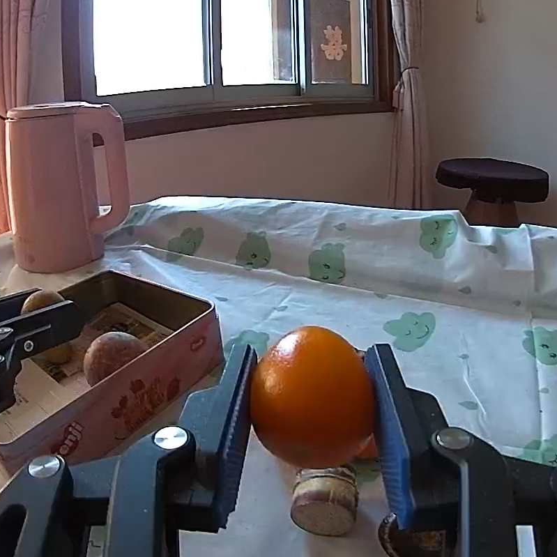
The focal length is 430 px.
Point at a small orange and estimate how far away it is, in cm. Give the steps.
Pixel: (311, 386)
Edges: (250, 397), (372, 397)
Apparent size = 372 - 250 = 122 px
Real size ≈ 3.1 cm
Depth = focal length × real size / apparent size = 430 × 3.1 / 122 = 10.9 cm
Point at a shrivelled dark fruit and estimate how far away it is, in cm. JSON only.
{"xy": [412, 550], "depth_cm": 15.2}
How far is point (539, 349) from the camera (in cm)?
31.7
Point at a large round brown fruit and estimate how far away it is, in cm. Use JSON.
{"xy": [113, 348], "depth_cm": 26.4}
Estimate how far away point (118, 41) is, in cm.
124.3
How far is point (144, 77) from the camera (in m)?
1.364
